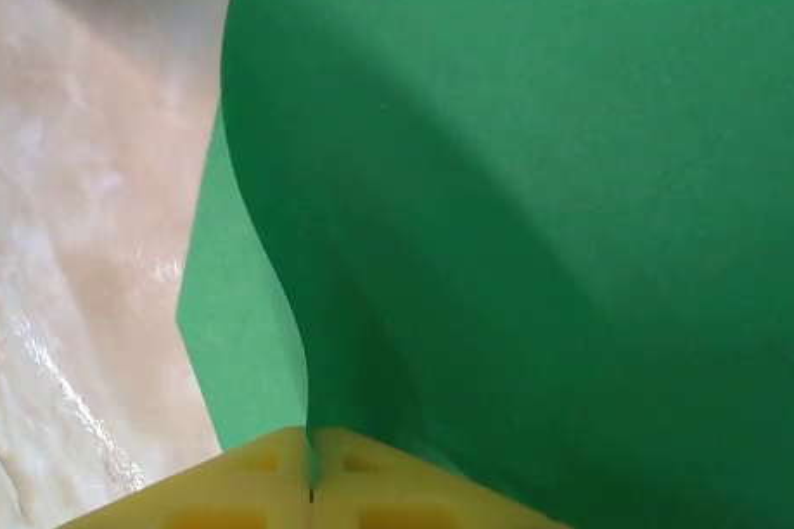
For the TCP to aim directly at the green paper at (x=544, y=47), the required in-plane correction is three centimetres to the right and five centimetres up.
